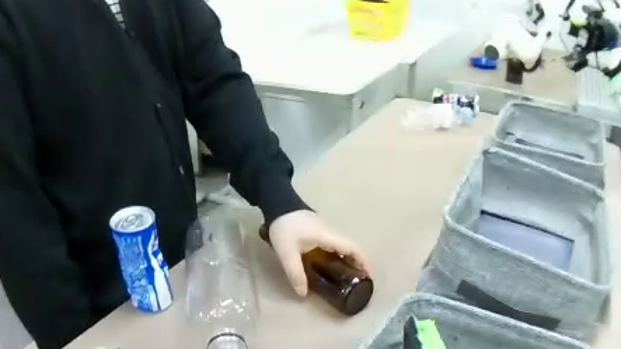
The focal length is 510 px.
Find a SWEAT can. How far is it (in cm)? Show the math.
Location: (143, 268)
Endpoints: (121, 265), (162, 255)
Span in the image = sqrt((162 - 121)**2 + (265 - 255)**2) = 42 px
True span ~ 4.9 cm
Distance from the camera = focal length * true span / span in the image = 510 * 4.9 / 42 = 59.5 cm
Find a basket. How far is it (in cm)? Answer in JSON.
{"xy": [376, 16], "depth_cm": 209.3}
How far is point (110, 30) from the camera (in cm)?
57.7
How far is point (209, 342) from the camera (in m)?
0.494
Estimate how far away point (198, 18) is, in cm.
70.7
